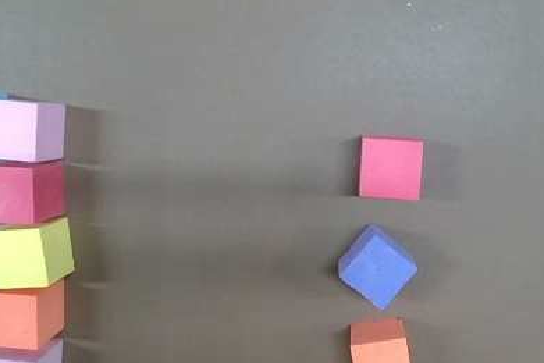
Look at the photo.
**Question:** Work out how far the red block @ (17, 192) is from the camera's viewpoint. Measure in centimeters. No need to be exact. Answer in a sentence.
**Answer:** The red block @ (17, 192) sits about 54 centimetres away.

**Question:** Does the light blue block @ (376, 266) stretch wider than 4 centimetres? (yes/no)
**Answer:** yes

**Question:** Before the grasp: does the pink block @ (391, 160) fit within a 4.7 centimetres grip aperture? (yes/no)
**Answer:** no

